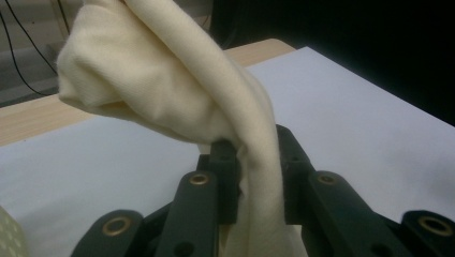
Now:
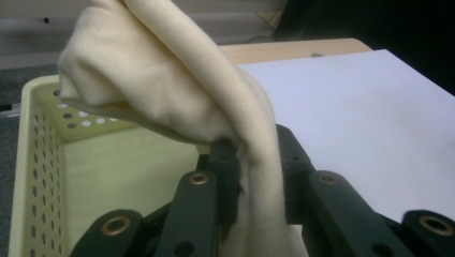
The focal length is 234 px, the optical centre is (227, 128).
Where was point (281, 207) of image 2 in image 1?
moved
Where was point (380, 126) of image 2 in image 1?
hidden
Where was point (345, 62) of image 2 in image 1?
[257, 74]
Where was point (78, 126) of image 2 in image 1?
out of view
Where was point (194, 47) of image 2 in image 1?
moved
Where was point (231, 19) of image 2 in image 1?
hidden
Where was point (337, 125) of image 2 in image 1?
hidden
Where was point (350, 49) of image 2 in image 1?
[268, 54]
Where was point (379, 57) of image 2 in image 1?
[299, 58]
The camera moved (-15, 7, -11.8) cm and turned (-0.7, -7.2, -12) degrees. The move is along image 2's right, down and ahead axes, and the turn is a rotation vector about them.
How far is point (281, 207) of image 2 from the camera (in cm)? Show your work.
Same point in image 1: it moved, so can't triangulate
Depth ≈ 8.1 cm
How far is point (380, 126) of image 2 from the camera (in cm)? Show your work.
Same point in image 1: hidden, so can't triangulate
Depth ≈ 43.0 cm
